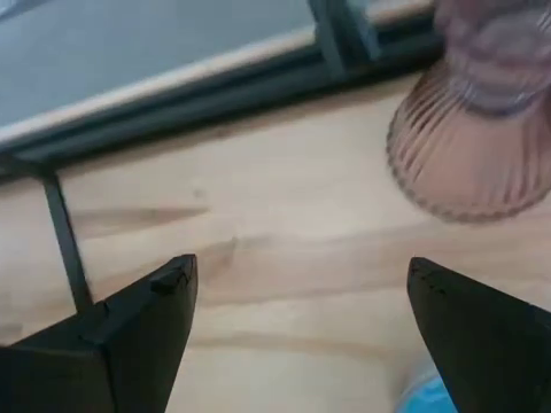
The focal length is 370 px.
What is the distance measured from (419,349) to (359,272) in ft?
0.127

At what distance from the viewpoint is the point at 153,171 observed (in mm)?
217

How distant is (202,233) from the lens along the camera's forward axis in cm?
19.8

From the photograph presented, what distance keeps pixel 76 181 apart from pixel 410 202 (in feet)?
0.653

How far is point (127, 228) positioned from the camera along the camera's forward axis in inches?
8.43

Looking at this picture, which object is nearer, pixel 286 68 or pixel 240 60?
pixel 286 68

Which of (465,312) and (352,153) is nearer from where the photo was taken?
(465,312)

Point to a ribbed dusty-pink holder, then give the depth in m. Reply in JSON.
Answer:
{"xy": [488, 127], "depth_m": 0.160}

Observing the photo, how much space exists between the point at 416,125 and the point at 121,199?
0.547 feet

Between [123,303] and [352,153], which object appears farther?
[352,153]

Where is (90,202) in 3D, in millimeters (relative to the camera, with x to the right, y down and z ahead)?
(-114, -3, 228)

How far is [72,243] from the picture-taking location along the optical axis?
22.5cm

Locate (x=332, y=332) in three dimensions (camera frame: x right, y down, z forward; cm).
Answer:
(2.5, 5.5, 16.5)

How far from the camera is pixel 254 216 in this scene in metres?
0.190

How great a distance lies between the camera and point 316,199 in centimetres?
18.1

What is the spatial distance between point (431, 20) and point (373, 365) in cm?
14.9

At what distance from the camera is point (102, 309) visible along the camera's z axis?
71 mm

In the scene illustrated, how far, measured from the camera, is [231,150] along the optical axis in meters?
0.202
